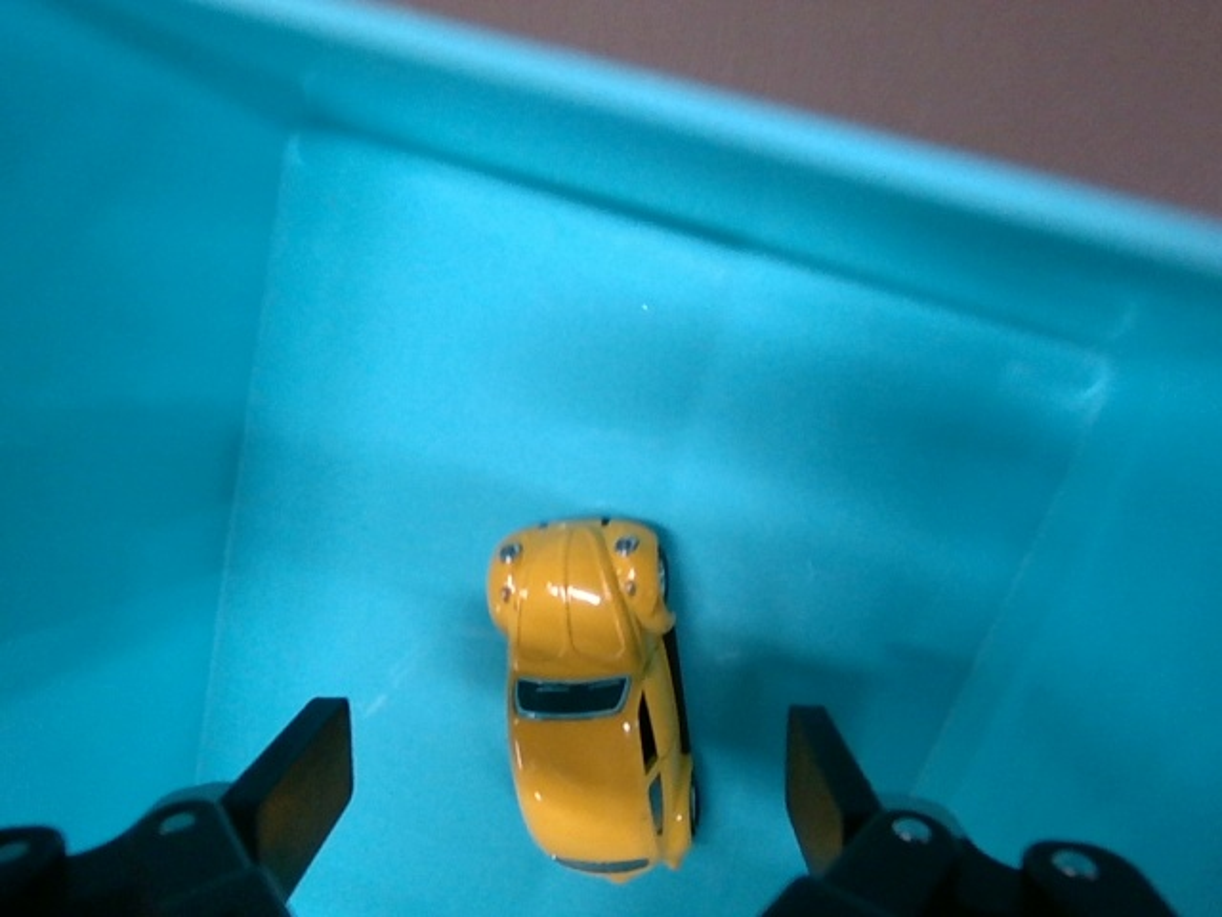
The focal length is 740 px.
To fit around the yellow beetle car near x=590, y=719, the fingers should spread 4.5 cm.
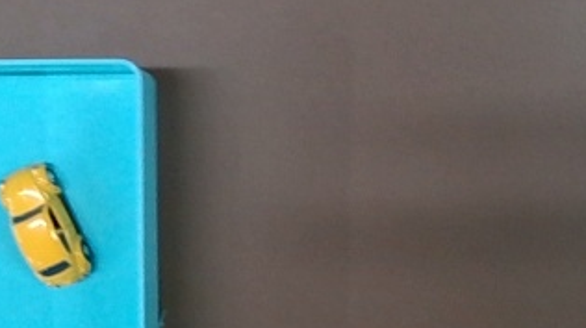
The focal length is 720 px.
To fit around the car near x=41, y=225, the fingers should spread 4.9 cm.
